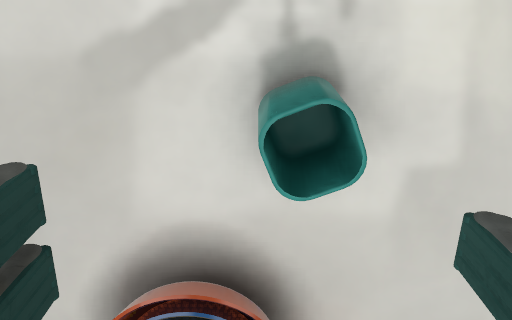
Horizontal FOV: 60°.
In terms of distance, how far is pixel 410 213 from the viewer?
33.5 centimetres

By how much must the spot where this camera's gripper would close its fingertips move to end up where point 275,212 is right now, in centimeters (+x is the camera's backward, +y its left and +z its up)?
(-20.4, -1.5, -1.7)

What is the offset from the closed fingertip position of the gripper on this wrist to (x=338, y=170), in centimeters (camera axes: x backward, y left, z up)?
(-13.7, -5.1, 1.6)

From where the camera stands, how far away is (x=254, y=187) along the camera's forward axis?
32.7 cm

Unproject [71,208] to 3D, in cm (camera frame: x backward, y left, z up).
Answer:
(-33.4, 14.0, -3.7)

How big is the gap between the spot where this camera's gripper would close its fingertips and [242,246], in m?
0.220

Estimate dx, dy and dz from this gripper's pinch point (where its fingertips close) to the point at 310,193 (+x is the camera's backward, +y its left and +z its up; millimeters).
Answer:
(-124, -32, 3)

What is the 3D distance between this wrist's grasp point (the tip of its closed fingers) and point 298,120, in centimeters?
18.4

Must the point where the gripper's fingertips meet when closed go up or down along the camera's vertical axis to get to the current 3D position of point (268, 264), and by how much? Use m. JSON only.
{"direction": "down", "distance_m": 0.061}

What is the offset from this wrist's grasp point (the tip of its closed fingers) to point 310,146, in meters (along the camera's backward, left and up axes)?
(-0.181, -0.039, 0.032)

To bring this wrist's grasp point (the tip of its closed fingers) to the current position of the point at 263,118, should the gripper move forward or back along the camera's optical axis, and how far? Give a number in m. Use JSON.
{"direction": "forward", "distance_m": 0.121}

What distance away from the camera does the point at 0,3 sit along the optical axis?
28.1 centimetres

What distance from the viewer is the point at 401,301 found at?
364 millimetres

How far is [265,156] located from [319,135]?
0.078 m

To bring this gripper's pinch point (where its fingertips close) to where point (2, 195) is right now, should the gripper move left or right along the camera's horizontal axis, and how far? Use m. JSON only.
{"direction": "left", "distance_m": 0.061}

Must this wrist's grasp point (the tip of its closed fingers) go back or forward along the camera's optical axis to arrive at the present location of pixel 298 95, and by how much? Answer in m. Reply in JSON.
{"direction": "forward", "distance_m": 0.123}

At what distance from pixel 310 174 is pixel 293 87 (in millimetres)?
56

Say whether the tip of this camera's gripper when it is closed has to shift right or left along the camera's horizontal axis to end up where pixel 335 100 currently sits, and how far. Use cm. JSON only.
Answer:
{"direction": "right", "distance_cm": 4.3}

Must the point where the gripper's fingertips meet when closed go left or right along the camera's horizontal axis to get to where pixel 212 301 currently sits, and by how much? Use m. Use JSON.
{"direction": "left", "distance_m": 0.029}

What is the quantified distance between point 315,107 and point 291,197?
0.079 m
